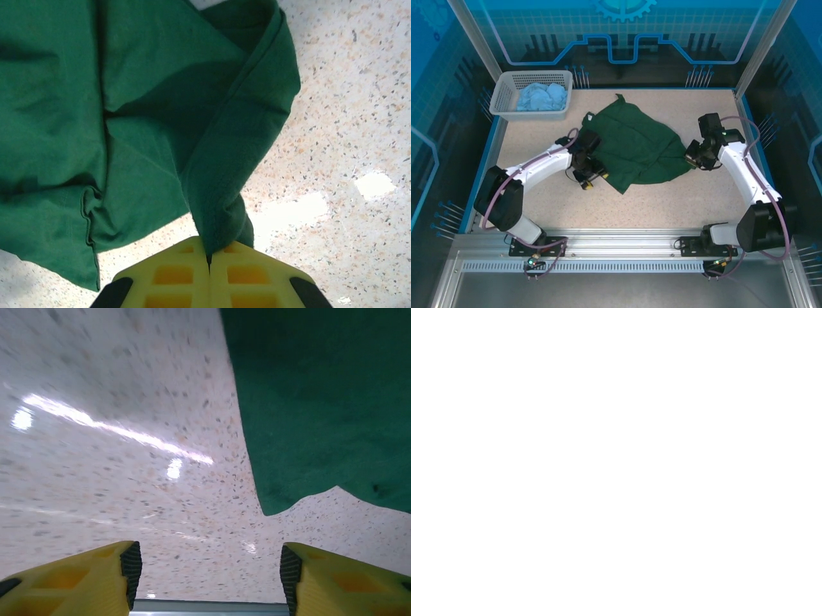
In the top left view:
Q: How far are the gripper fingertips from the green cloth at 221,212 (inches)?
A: 0.6
